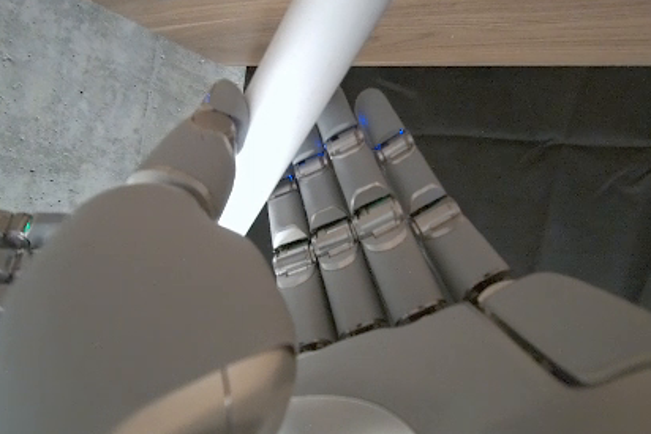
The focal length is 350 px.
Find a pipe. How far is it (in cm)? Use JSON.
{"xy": [299, 60], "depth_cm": 10.5}
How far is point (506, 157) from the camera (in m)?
0.445
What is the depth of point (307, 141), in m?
0.132
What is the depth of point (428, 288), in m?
0.097
